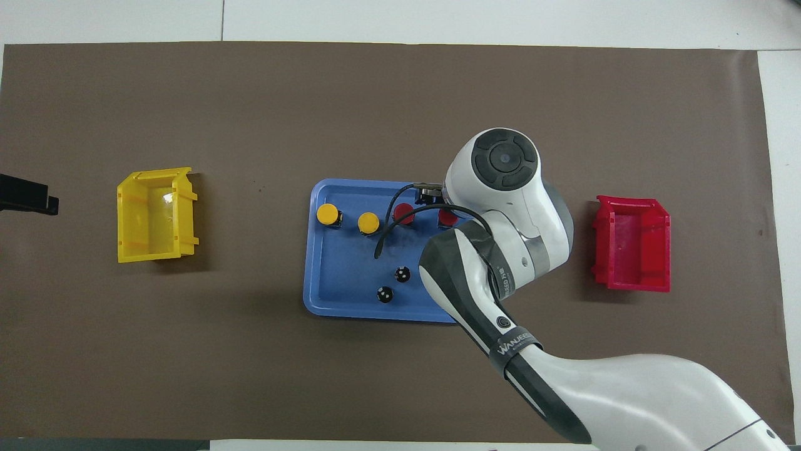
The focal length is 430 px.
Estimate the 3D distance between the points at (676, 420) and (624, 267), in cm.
56.9
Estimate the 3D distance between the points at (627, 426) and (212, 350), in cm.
72.5
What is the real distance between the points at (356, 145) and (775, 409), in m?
0.95
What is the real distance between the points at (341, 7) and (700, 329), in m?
0.98
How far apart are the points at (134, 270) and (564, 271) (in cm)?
84.7
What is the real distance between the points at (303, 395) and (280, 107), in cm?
57.6
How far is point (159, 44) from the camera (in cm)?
90.8
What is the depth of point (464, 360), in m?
0.83
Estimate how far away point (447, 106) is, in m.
0.89
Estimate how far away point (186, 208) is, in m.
0.83
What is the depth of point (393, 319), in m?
0.83
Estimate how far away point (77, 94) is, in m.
0.89
